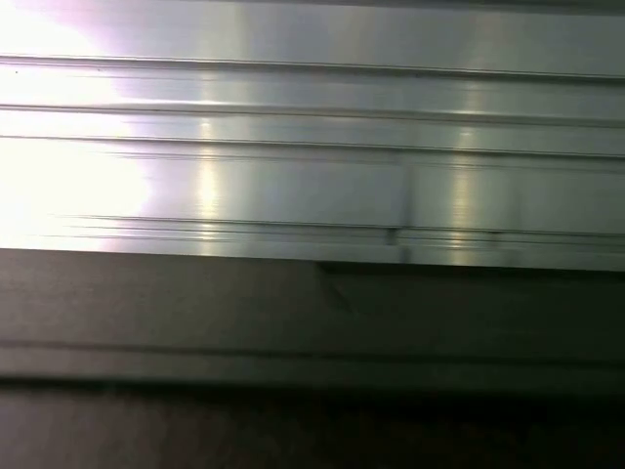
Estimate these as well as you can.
checking depth order, the point at (579, 98) or the point at (562, 249) nearer the camera? Tell me briefly. Going with the point at (579, 98).
The point at (224, 34) — depth? A rough figure will do. Tell me briefly. Roughly 8in from the viewpoint.
What is the distance between the camera and the point at (491, 44)? A rough figure will do. Tell me briefly. Somewhere near 8in.
Give me the range from the camera to the point at (510, 55). A rough figure will do. Tell me briefly. That's 8in.
How far is the point at (166, 146) from me, looking through this camera? A rough figure will do. Tell me briefly. I'd estimate 8in.
